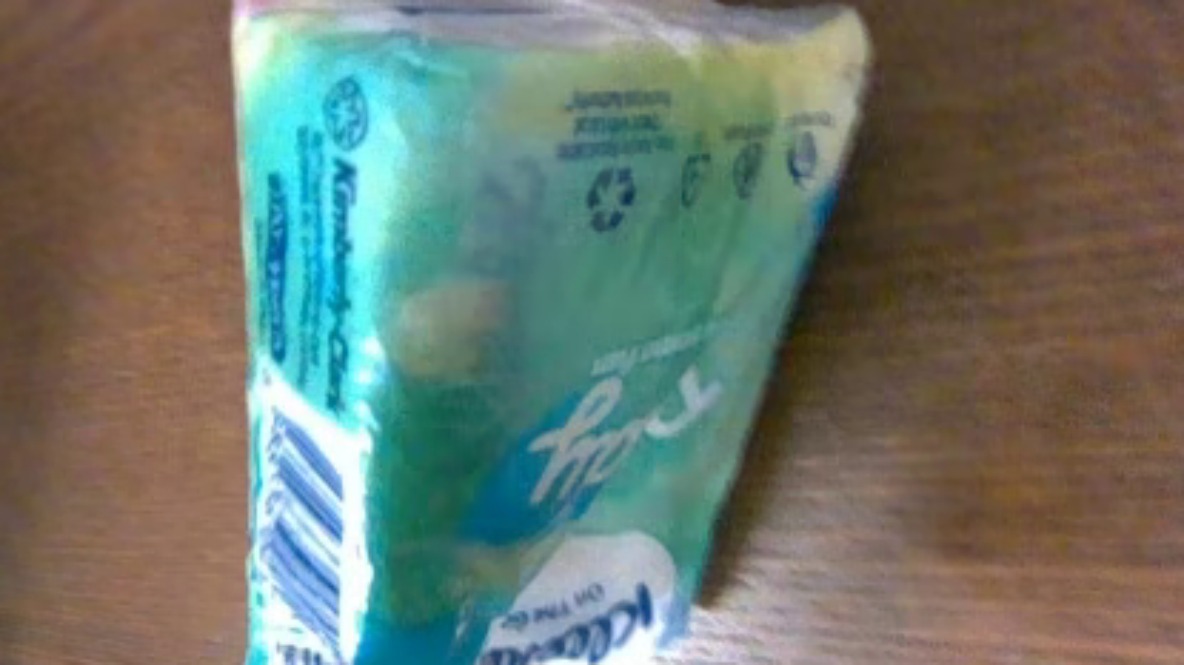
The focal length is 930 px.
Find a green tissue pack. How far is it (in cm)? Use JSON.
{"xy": [520, 309], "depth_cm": 7.1}
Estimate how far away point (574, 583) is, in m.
0.10
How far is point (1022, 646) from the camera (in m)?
0.10
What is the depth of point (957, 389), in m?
0.09
